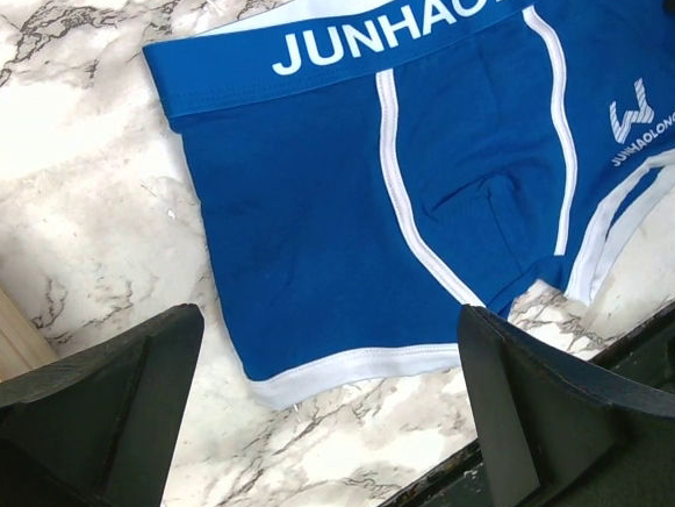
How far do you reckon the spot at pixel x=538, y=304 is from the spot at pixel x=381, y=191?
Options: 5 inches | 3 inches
5 inches
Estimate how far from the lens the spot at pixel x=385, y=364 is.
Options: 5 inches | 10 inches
10 inches
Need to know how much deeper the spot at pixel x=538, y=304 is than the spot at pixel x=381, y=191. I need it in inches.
2 inches
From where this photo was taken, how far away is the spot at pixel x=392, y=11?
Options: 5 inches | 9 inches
9 inches
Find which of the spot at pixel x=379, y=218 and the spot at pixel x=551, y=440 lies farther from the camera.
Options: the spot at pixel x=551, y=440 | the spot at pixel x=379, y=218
the spot at pixel x=379, y=218
